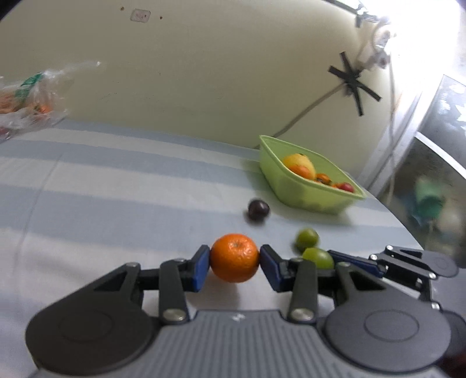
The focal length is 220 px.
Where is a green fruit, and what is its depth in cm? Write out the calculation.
Location: (308, 238)
Edge pixels: (295, 244), (317, 233)
Apparent size = √((317 - 295)² + (244 - 233)²) = 25 px
True size ≈ 2.7 cm
Depth = focal length × true size / apparent size = 220 × 2.7 / 25 = 23.8 cm
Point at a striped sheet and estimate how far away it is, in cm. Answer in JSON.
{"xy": [93, 198], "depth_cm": 18.5}
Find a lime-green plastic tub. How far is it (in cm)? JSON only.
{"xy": [295, 190], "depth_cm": 28.7}
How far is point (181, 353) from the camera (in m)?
0.045
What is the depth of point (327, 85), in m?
0.432
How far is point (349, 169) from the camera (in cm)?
64.6
